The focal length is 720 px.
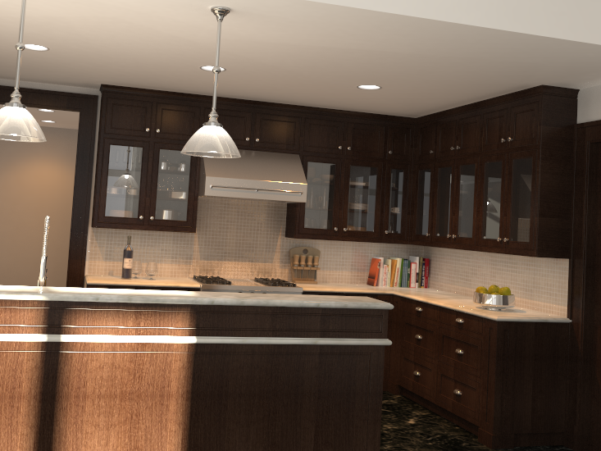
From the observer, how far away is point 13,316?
3244 mm

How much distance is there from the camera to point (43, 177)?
9694mm

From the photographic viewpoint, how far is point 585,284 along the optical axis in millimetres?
5259

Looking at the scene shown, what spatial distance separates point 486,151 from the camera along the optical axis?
19.6 ft

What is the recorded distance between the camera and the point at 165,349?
136 inches

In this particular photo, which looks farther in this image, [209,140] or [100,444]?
[209,140]

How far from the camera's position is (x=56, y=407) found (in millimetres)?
3312

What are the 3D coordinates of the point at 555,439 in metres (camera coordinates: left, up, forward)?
(-1.83, -1.53, 5.38)

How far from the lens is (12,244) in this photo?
31.5ft

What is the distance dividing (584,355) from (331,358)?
2.42 meters

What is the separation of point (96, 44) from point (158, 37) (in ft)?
1.83

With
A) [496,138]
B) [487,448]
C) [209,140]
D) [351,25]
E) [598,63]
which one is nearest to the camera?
[209,140]

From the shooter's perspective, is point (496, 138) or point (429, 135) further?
point (429, 135)

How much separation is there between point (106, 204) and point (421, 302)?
112 inches

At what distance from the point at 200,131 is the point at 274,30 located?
872 millimetres

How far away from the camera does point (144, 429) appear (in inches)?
135

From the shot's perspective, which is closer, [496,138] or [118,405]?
[118,405]

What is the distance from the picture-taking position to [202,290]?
20.3ft

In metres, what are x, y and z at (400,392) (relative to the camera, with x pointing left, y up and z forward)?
(-0.89, -1.49, 6.64)

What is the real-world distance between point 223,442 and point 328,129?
3.93 m

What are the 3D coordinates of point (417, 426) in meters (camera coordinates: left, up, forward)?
(-0.88, -1.52, 5.62)

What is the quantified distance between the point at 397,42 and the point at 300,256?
3.13m

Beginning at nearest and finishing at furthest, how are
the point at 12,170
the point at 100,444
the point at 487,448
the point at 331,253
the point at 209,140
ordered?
the point at 100,444 < the point at 209,140 < the point at 487,448 < the point at 331,253 < the point at 12,170
